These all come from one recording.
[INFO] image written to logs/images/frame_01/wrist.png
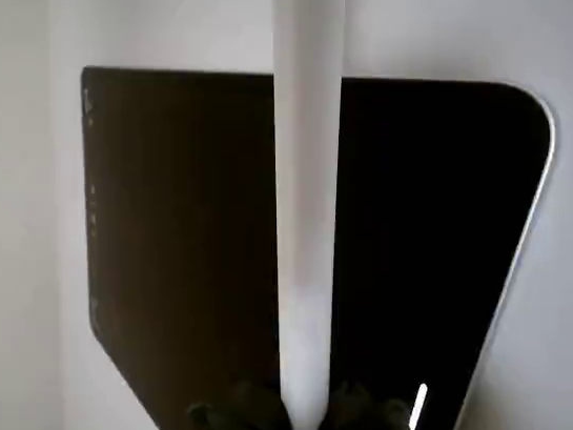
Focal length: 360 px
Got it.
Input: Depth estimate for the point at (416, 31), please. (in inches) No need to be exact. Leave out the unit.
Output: 3
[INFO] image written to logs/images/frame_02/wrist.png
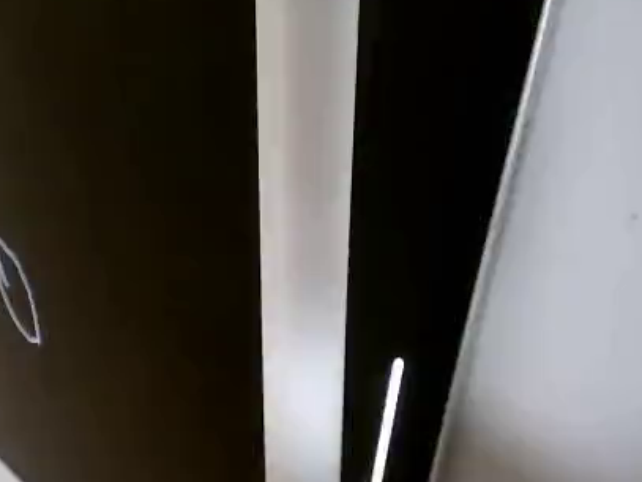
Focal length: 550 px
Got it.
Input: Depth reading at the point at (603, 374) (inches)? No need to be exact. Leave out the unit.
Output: 3
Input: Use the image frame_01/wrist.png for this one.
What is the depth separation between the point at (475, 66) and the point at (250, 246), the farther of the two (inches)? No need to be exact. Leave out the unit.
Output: 2
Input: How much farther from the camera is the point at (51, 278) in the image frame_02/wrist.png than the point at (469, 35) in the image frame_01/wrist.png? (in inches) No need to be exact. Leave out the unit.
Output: 3
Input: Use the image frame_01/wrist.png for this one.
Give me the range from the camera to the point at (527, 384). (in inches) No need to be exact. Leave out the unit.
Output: 3
